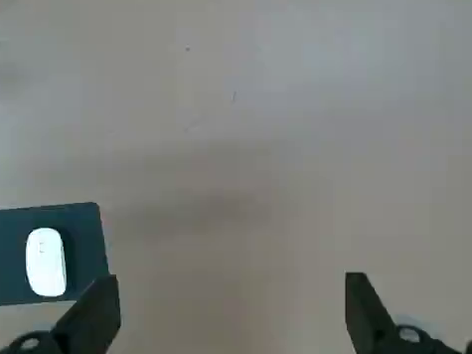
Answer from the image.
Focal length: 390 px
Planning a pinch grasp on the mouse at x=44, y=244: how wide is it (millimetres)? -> 60 millimetres
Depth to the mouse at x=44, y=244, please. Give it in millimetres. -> 596 millimetres
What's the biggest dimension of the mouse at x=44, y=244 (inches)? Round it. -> 4 inches
